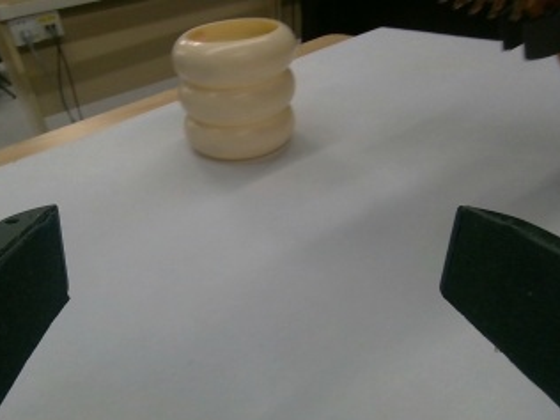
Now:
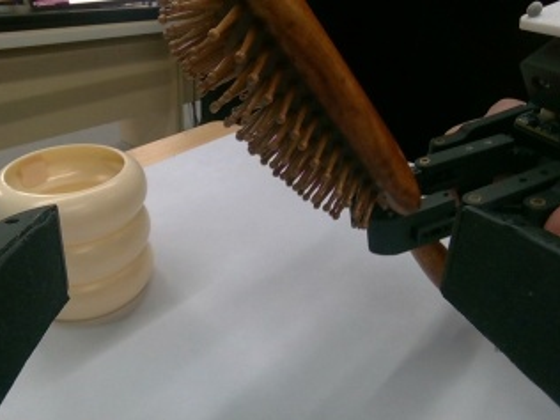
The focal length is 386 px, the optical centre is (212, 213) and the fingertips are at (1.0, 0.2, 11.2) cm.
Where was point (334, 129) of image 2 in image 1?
out of view
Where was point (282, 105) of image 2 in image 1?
out of view
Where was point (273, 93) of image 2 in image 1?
out of view
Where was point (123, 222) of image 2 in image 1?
[274, 73]
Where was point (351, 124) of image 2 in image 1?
out of view
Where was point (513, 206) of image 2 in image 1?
out of view
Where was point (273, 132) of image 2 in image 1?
out of view
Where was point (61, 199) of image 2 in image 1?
[228, 46]
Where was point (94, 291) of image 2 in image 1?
[245, 135]
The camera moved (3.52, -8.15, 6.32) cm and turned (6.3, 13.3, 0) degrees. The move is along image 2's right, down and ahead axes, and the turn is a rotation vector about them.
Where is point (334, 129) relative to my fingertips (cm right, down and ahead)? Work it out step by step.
Match in image 1: out of view, so can't triangulate
Depth: about 13.7 cm
Right of the camera = (x - centre x) * depth / focal length = (334 - 212) * 13.7 / 386 = 4.3 cm
Down from the camera = (y - centre y) * depth / focal length = (129 - 213) * 13.7 / 386 = -3.0 cm
Offset = (right, down, depth) - fingertips = (4.3, -3.0, 13.7) - (1.0, 0.2, 11.2) = (3.3, -3.2, 2.5) cm
Would closing now pinch that exact spot? no
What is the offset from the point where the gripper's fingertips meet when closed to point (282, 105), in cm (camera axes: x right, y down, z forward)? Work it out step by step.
Match in image 1: out of view, so can't triangulate
Depth: about 13.2 cm
Right of the camera = (x - centre x) * depth / focal length = (282 - 212) * 13.2 / 386 = 2.4 cm
Down from the camera = (y - centre y) * depth / focal length = (105 - 213) * 13.2 / 386 = -3.7 cm
Offset = (right, down, depth) - fingertips = (2.4, -3.7, 13.2) - (1.0, 0.2, 11.2) = (1.4, -3.9, 2.0) cm
Would closing now pinch that exact spot? no
